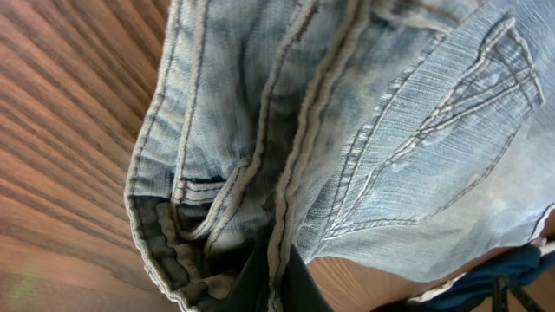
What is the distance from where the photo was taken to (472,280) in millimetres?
655

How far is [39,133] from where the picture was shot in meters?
0.10

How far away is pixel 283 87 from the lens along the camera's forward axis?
0.11 metres

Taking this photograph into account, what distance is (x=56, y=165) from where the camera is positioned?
108 millimetres

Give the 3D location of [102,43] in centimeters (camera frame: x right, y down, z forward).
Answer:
(-5.3, -3.4, 8.4)

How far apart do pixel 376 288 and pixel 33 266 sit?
455 millimetres

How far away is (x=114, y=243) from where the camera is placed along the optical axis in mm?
154

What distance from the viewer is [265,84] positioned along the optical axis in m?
0.11

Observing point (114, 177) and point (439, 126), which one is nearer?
point (114, 177)

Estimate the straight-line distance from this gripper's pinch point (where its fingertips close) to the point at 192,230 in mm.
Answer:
51

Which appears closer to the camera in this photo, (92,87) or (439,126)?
(92,87)

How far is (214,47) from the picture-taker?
94 mm

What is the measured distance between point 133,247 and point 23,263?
5.0cm

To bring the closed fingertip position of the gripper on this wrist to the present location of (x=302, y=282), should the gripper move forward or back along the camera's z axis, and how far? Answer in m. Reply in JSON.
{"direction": "back", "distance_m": 0.030}

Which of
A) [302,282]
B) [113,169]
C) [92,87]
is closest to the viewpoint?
[302,282]

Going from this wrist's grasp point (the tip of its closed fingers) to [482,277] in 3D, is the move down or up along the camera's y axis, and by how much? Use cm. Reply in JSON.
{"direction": "down", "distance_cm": 24.7}

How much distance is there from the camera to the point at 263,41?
9.9cm

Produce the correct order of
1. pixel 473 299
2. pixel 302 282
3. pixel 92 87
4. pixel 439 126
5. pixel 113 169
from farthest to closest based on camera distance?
pixel 473 299 → pixel 439 126 → pixel 113 169 → pixel 92 87 → pixel 302 282

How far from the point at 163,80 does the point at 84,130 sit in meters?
0.04

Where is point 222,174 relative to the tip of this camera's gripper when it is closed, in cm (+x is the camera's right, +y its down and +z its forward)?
(-2.3, -2.6, 2.8)

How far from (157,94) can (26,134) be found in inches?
1.84

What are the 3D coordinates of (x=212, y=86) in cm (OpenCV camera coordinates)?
(-2.4, -2.6, 10.2)

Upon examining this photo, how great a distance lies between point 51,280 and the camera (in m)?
0.16

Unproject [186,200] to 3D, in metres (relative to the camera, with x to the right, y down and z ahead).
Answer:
(-0.041, 0.019, 0.125)

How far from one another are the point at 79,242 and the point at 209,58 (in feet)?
0.40

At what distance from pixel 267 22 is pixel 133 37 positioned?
0.04m

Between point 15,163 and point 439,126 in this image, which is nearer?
point 15,163
